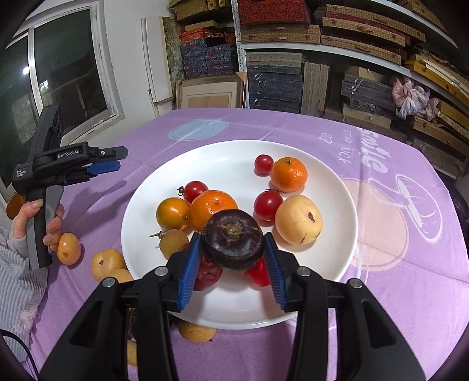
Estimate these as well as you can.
camera to the dark purple mangosteen at (233,243) distance pls
(in metres) Reply in plain English. It's about 0.107 metres away.
camera to the white plate at (234,158) distance pls
(in metres) Reply in plain English. It's about 0.281 metres away.
camera to the yellow pear-like fruit at (298,220) distance pls
(in metres) Reply in plain English. It's about 0.147 metres away.
What distance separates the yellow pear-like fruit at (298,220) from the dark purple mangosteen at (233,243) in metres? Reply in plain English. My estimate is 0.069 metres.
will need to grip the dark purple mangosteen at (233,243), how wide is it
(in metres) Reply in plain English. I'd estimate 0.042 metres.
